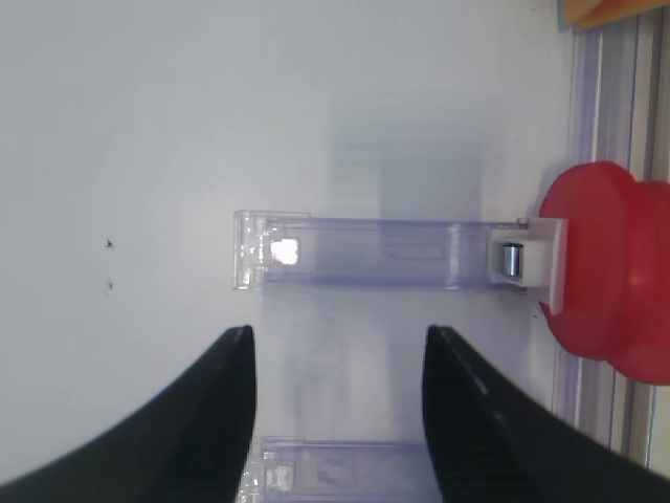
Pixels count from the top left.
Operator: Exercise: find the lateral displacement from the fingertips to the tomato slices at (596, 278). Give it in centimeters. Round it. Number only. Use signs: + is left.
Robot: -10
